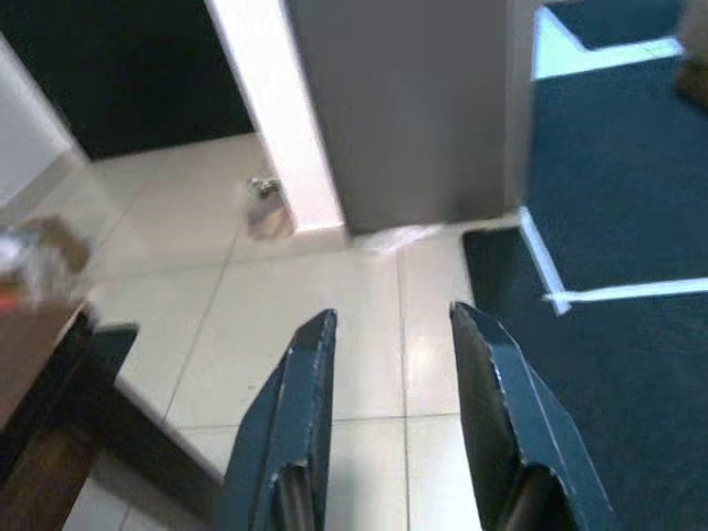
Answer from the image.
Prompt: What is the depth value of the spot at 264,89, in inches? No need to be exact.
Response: Its depth is about 40 in.

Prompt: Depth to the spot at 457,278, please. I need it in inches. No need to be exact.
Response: 45 in or so.

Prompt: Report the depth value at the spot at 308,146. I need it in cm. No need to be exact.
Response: 111 cm.

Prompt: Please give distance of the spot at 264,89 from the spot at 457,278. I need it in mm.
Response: Looks like 638 mm.

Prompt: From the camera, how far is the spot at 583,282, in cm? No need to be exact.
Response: That's 104 cm.

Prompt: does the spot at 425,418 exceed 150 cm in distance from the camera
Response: no

